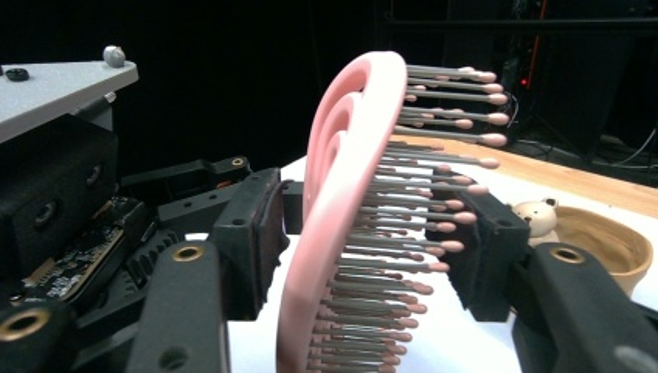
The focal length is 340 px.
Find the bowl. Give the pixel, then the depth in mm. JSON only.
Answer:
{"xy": [609, 246], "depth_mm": 250}

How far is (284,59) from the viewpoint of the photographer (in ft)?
4.120

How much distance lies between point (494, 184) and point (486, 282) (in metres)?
0.408

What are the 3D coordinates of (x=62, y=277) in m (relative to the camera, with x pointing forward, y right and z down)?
(0.101, -0.080, 0.027)

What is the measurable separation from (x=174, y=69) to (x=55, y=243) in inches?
40.57

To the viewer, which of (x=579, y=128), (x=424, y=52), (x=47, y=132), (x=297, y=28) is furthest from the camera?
(x=579, y=128)

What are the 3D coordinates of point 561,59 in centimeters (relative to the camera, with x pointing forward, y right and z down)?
(160.3, 111.5, -60.5)

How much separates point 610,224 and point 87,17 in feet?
3.550

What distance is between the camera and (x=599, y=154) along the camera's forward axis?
1620 mm

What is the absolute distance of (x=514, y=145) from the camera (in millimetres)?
1869

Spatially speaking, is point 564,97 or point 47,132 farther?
point 564,97

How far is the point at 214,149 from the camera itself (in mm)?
1166

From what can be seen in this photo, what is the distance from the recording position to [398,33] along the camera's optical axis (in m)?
1.385

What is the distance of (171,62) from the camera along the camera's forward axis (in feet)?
3.227

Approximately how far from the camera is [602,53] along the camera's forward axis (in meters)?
1.341

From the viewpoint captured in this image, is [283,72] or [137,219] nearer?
[137,219]

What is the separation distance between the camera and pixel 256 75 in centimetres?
119.3

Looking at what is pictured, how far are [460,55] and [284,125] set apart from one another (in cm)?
76.4

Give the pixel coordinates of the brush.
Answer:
[342,156]
